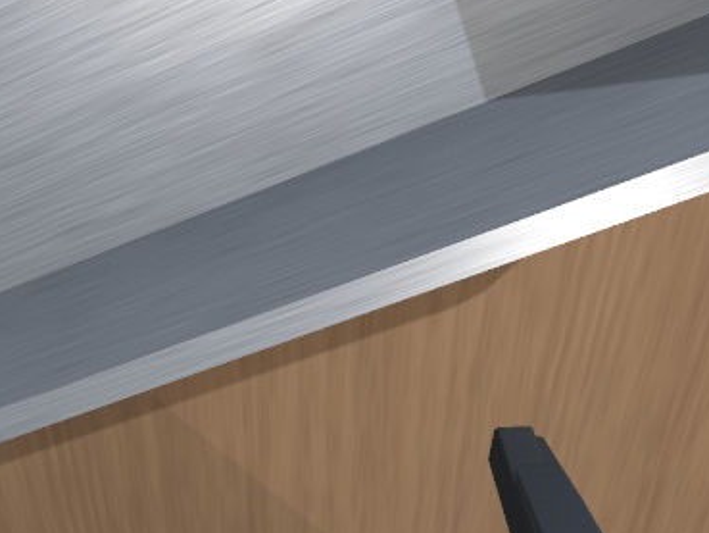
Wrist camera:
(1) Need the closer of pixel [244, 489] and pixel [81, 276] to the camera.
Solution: pixel [81, 276]
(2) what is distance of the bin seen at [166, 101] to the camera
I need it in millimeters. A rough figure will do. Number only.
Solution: 194
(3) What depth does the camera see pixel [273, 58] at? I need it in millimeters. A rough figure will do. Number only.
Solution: 192
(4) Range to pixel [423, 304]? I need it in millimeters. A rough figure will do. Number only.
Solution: 232
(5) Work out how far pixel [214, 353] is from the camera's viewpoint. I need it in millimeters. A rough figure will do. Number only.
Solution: 170
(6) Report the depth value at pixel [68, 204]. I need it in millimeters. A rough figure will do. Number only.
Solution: 205
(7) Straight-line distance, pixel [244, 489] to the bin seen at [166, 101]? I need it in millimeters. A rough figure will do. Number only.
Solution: 121
